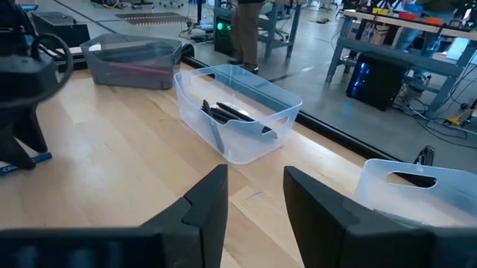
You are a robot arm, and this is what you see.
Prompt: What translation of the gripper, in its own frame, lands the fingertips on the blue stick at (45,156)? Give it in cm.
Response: left: 27.7 / down: 9.2 / forward: 20.5

